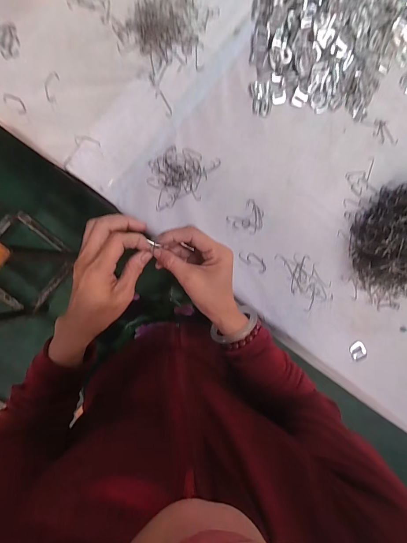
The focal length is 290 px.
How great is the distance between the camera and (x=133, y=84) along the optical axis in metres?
0.48

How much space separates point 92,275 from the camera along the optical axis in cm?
27.8

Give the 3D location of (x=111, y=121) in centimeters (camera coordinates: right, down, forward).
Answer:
(-15.1, -24.7, 48.1)

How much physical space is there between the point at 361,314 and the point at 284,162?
0.31 metres

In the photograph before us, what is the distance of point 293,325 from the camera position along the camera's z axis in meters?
0.53

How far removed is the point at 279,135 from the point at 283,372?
397 millimetres

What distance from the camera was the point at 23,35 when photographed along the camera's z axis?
46.3cm

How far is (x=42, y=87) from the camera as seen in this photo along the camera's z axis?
1.528 feet

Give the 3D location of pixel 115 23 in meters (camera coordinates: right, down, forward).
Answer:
(-0.144, -0.406, 0.478)

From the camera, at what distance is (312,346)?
0.53m

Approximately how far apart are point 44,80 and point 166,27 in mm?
217

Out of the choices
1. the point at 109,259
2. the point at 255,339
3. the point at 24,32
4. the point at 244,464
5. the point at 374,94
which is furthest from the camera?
the point at 374,94

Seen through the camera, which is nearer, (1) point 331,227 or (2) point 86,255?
(2) point 86,255

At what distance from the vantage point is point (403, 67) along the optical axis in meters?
0.54

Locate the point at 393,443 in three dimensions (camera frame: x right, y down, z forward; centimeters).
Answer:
(86.1, 78.1, 132.6)

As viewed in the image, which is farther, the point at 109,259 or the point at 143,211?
the point at 143,211

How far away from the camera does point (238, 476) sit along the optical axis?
0.22 m

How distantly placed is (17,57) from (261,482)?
648mm

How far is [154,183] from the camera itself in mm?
488

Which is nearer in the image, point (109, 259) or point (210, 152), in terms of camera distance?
point (109, 259)

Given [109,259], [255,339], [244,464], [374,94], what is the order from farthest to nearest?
[374,94]
[255,339]
[109,259]
[244,464]

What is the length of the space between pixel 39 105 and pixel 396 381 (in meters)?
0.79

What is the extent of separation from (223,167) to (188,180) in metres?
0.07
